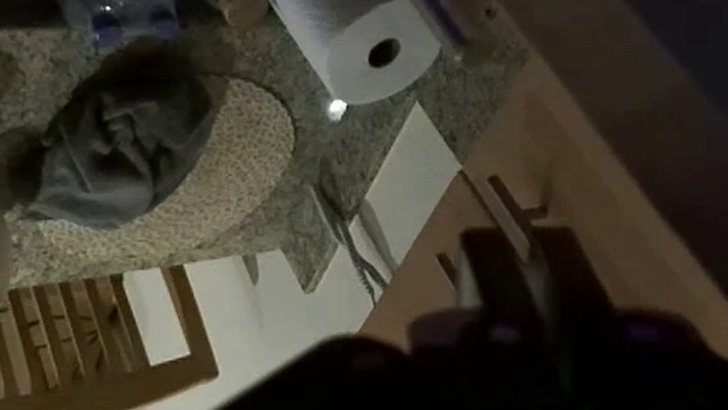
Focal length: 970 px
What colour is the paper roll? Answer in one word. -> White
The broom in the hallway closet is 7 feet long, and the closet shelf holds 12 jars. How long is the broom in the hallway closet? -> The broom is 7 feet long.
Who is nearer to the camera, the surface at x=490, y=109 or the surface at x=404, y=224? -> It's the surface at x=490, y=109.
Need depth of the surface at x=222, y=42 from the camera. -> 1.18 metres.
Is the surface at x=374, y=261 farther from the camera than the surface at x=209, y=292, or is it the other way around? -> The surface at x=209, y=292 is further away.
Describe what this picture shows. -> A tilted, dim view of a speckled countertop with a crumpled dark cloth on a woven mat, a white paper roll, a wooden chair and wooden cabinetry, with dark gripper parts in the foreground.
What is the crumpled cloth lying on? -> A round woven mat
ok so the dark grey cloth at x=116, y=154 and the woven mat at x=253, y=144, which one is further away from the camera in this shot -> The woven mat is deeper.
